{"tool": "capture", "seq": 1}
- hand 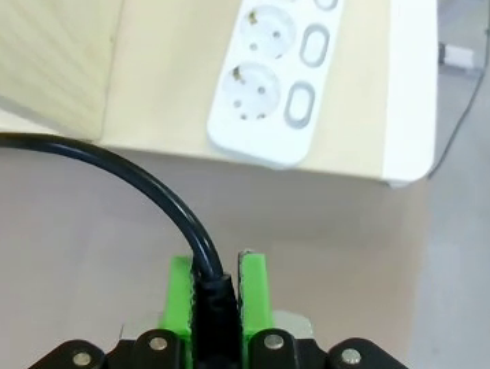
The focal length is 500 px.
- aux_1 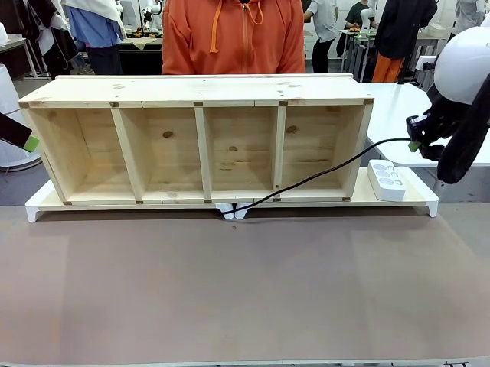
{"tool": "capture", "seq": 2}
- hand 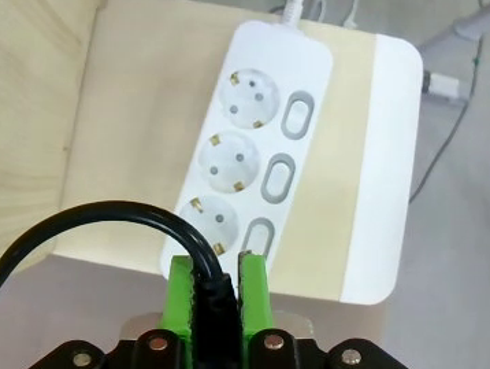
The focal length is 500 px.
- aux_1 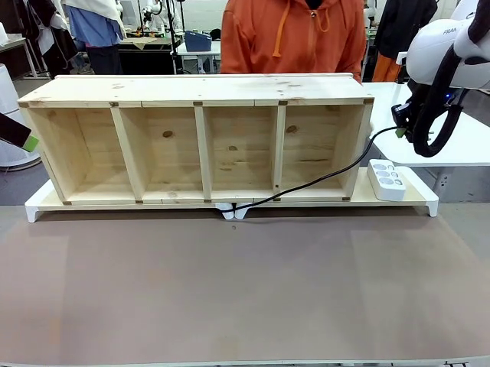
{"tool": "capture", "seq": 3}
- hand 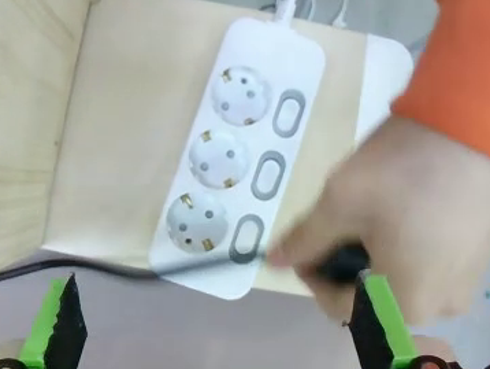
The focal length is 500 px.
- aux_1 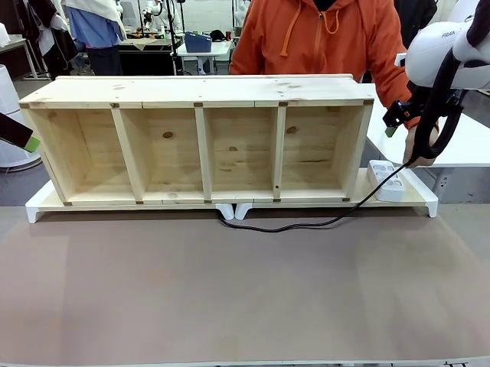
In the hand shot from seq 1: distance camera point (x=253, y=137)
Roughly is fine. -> approximately 31 centimetres
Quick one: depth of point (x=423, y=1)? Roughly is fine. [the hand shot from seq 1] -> approximately 37 centimetres
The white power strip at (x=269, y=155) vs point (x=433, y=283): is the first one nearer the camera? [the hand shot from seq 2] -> yes
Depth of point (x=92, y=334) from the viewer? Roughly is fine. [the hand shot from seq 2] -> approximately 39 centimetres
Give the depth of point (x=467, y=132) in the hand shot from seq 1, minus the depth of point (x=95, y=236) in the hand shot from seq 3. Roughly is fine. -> 101 centimetres
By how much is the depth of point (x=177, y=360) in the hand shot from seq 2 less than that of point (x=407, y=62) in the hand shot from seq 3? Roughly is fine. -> 26 centimetres
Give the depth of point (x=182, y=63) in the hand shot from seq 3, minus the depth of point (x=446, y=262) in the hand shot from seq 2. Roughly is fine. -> -101 centimetres
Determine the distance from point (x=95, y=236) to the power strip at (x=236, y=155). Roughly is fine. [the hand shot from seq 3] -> approximately 12 centimetres
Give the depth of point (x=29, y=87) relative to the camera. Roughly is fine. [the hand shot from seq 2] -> approximately 23 centimetres
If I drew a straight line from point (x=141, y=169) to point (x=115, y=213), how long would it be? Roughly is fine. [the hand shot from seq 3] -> approximately 4 centimetres
